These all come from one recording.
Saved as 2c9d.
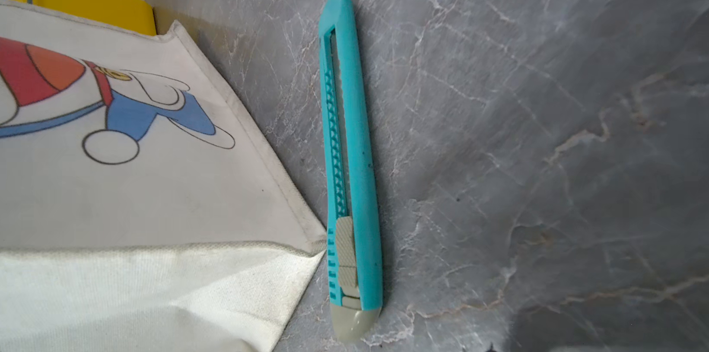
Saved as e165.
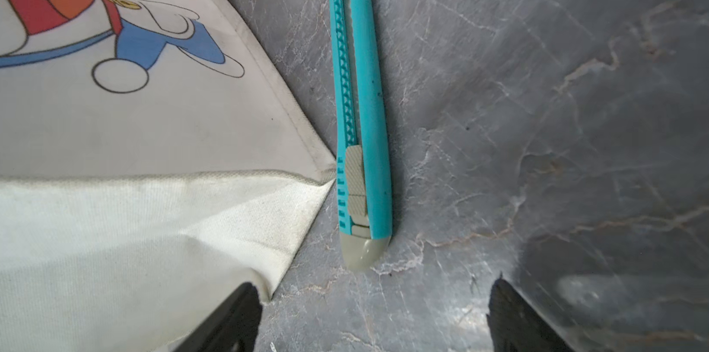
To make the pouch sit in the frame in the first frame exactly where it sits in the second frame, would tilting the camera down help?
Yes
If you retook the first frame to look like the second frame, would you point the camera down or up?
Down
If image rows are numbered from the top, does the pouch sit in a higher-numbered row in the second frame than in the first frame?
No
